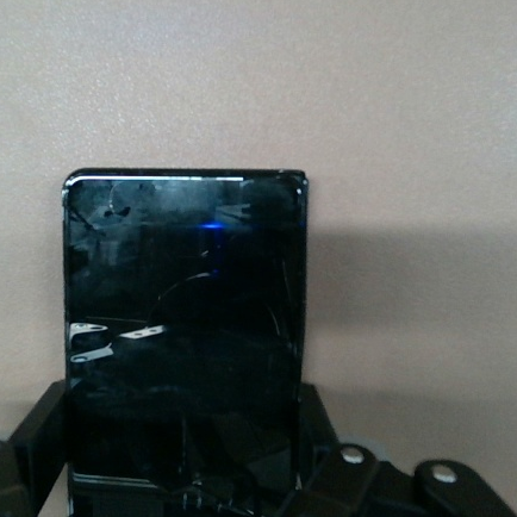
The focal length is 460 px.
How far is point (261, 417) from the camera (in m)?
0.138
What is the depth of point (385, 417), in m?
0.149
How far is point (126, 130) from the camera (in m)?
0.142
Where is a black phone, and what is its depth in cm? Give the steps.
Pixel: (186, 260)
Endpoints: (66, 344), (301, 344)
Size in pixels = 301 - 66 = 235 px
Actual size ≈ 7.0 cm
Depth = focal length * actual size / size in pixels = 460 * 7.0 / 235 = 13.7 cm
